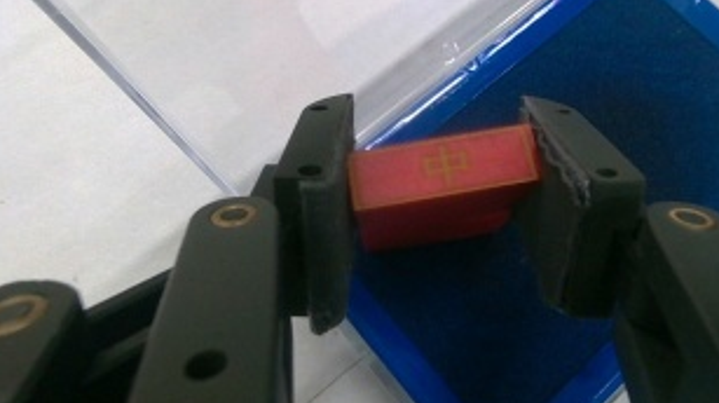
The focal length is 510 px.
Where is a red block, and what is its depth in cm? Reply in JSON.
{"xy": [443, 181], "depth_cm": 7.9}
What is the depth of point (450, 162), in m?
0.080
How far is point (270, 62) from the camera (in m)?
0.153
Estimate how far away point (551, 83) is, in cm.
13.7
